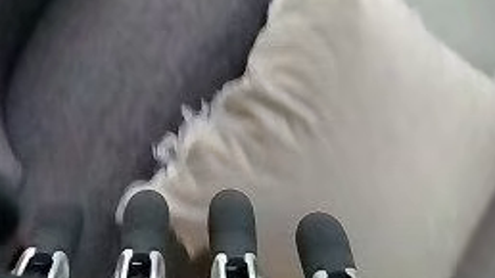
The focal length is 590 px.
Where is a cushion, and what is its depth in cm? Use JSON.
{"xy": [353, 117], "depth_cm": 64.4}
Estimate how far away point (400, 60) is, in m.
0.671
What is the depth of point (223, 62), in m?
0.751
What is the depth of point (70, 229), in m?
0.140
